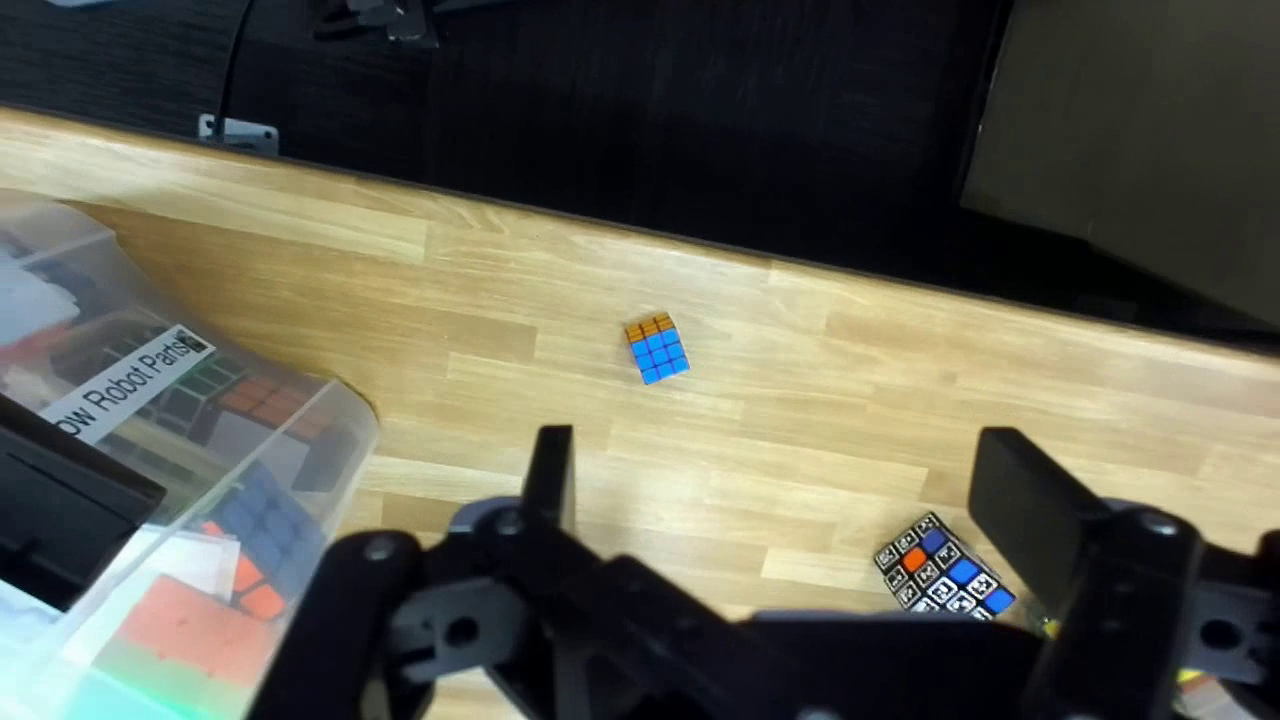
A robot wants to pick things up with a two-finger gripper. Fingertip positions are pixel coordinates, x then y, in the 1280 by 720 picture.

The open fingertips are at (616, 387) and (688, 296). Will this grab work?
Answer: Yes

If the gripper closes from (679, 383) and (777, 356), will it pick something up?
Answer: No

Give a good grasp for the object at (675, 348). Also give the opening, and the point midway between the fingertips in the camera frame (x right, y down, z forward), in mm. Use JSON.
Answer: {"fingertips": [[620, 358], [694, 332]], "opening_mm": 51, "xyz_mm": [11, -12, 477]}

